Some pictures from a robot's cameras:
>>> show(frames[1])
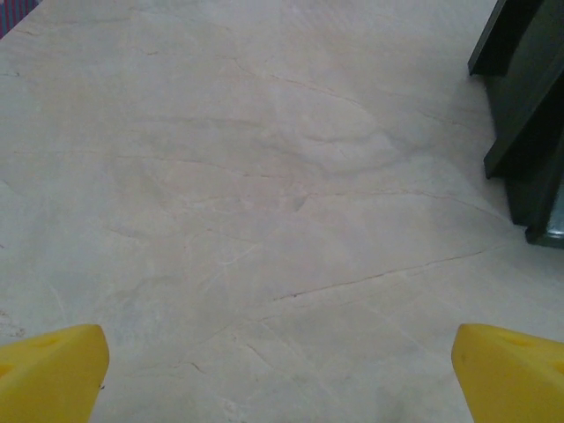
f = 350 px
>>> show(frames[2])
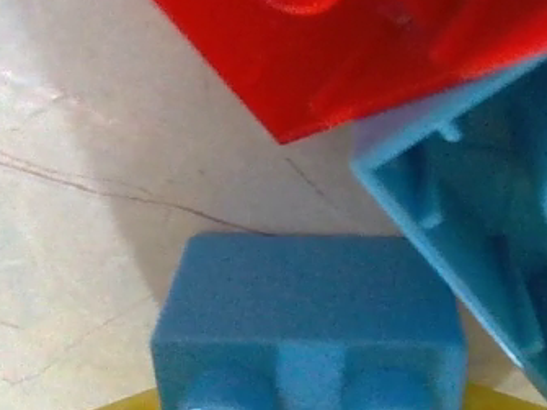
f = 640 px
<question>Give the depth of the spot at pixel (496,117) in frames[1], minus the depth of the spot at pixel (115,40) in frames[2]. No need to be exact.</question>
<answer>126 mm</answer>
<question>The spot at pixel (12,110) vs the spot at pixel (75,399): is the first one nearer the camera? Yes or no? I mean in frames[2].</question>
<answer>yes</answer>
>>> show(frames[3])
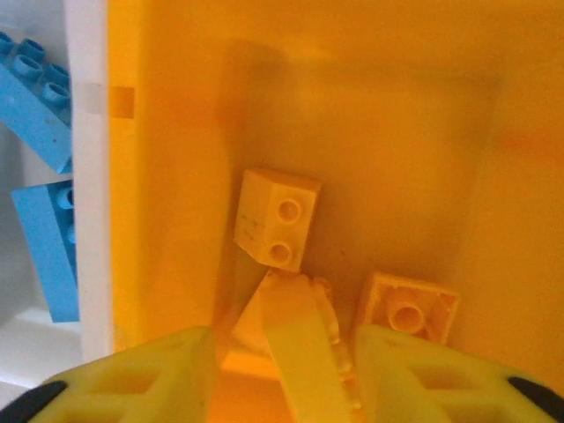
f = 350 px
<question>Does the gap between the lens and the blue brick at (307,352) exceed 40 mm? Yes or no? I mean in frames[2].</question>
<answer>yes</answer>
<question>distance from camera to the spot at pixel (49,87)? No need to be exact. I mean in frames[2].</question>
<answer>75 mm</answer>
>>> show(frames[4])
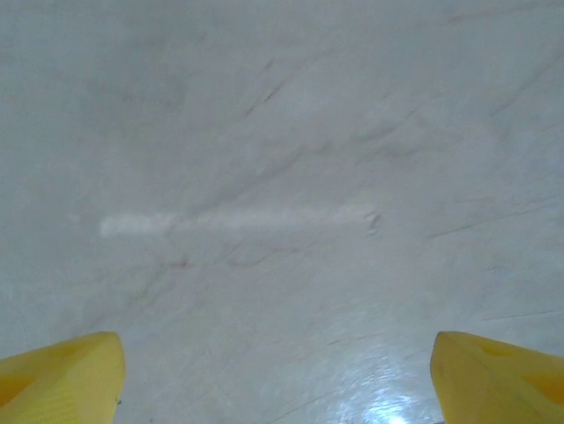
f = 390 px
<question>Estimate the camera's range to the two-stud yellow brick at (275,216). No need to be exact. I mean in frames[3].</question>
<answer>124 mm</answer>
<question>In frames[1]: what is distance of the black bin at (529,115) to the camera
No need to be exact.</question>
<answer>144 mm</answer>
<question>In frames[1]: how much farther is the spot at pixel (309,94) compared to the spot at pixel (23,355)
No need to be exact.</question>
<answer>155 mm</answer>
